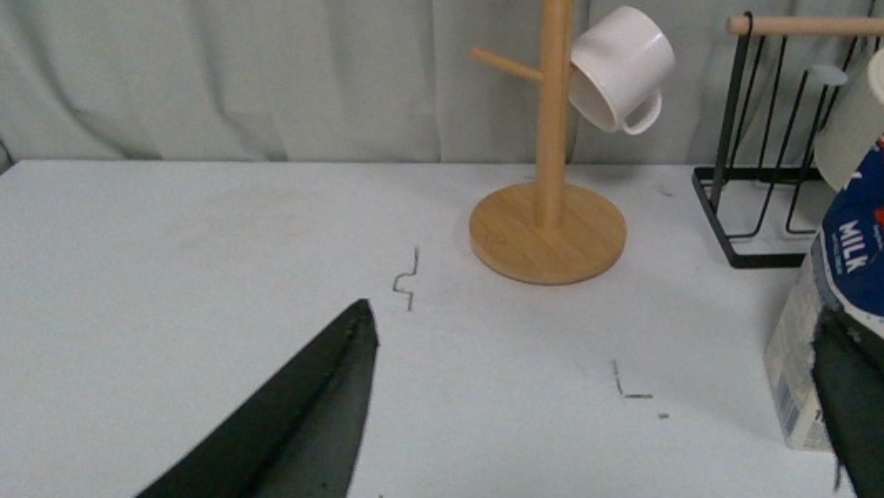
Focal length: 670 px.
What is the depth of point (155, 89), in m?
0.572
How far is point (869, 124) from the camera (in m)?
0.441
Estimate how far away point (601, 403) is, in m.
0.403
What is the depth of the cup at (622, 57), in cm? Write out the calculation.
Physical size ≈ 9.0 cm
Edge pixels: (602, 128), (637, 10)
Size in pixels = √((637 - 602)² + (128 - 10)²) = 123 px
Distance = focal length × physical size / size in pixels = 670 × 9.0 / 123 = 49.0 cm
